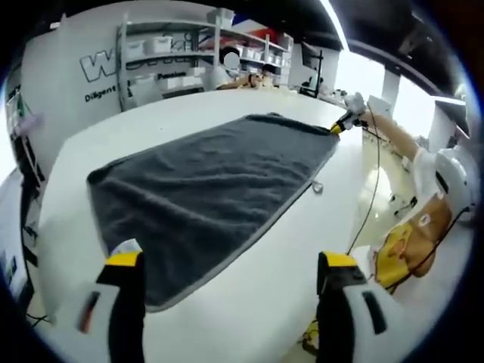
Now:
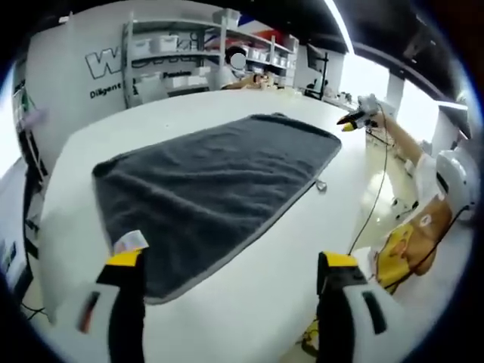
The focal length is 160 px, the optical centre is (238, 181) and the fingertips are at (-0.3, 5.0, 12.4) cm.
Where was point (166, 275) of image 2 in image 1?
[162, 282]
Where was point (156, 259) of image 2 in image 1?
[153, 265]
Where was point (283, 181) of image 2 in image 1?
[278, 183]
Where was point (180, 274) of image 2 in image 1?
[174, 283]
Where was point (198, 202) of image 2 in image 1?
[192, 208]
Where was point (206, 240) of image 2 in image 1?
[200, 247]
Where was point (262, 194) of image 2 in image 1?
[257, 198]
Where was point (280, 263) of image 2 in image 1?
[276, 267]
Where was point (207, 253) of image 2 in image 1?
[202, 261]
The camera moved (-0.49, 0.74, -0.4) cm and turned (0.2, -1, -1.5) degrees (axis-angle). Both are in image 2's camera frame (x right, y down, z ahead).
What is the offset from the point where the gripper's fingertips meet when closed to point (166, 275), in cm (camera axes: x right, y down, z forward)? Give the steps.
Same point in image 1: (162, 282)
Lens distortion: too large to triangulate
Estimated depth ≈ 14.1 cm
Right of the camera ≈ -8.0 cm
Down from the camera ≈ 10.4 cm
From the fingertips = (right, down, depth) - fingertips = (-8.0, 10.4, 14.1) - (-0.3, 5.0, 12.4) = (-7.7, 5.4, 1.7) cm
Would closing now pinch that exact spot? no
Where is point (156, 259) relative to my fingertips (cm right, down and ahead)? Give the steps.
Same point in image 1: (153, 265)
Lens distortion: too large to triangulate
Estimated depth ≈ 15.3 cm
Right of the camera ≈ -9.5 cm
Down from the camera ≈ 9.1 cm
From the fingertips = (right, down, depth) - fingertips = (-9.5, 9.1, 15.3) - (-0.3, 5.0, 12.4) = (-9.2, 4.1, 2.9) cm
Would closing now pinch that exact spot? no
